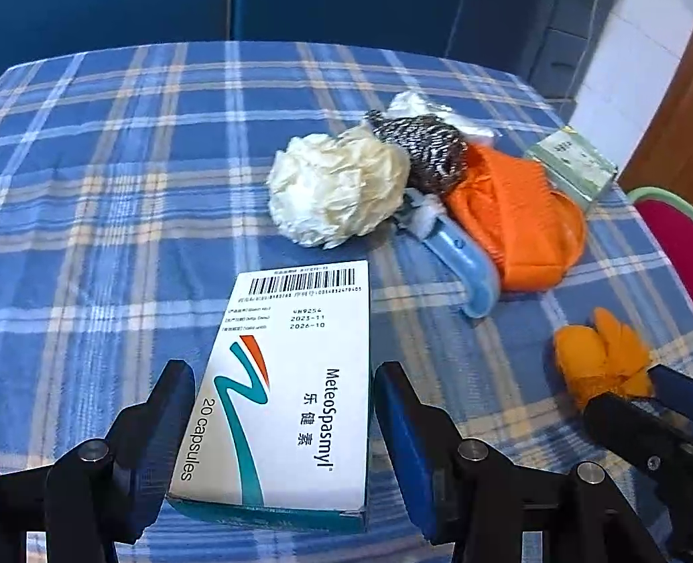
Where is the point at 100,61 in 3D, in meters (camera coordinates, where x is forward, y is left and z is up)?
(0.285, 0.215, 0.199)

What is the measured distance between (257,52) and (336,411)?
13.18 inches

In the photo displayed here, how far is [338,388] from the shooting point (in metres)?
0.095

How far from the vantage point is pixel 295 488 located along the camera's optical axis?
0.083 m

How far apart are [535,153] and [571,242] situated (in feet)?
0.235

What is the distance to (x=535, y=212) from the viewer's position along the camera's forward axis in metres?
0.196

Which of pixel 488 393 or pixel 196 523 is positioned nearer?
pixel 196 523

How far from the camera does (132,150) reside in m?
0.215

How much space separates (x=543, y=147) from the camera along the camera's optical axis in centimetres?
24.8

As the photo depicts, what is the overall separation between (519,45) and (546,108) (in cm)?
67.2

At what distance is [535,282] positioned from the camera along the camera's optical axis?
0.189 meters

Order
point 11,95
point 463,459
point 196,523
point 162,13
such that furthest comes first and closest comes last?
point 162,13
point 11,95
point 196,523
point 463,459

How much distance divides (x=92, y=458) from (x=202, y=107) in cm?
24.8

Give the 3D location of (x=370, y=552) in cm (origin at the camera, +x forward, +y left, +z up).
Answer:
(11.8, -1.1, -9.1)

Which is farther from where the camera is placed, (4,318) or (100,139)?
(100,139)

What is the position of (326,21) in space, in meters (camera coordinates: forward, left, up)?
(0.564, 0.020, 0.410)

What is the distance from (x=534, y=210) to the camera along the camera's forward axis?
0.648 feet

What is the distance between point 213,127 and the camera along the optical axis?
240 mm

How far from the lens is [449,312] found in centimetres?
18.5

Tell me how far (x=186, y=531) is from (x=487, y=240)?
0.176 m

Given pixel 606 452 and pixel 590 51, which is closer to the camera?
pixel 606 452

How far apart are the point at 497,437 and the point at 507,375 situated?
0.030 meters

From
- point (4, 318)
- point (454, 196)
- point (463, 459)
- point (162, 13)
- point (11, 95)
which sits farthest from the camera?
point (162, 13)
